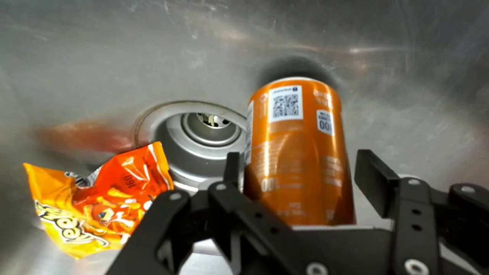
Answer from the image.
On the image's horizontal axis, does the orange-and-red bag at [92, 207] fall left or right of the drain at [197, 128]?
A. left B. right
A.
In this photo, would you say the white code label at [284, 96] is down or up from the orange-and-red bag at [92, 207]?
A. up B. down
A.
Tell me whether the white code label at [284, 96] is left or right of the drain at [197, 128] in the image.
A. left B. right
B.
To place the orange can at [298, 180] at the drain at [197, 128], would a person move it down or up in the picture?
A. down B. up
B.
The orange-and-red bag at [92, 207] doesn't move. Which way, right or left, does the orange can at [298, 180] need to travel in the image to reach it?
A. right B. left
B.
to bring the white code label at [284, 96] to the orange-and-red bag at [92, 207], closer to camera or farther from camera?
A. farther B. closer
A.
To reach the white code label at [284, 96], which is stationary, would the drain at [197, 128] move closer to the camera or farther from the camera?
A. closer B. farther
A.
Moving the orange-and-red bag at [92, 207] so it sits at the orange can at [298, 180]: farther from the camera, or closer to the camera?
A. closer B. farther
A.
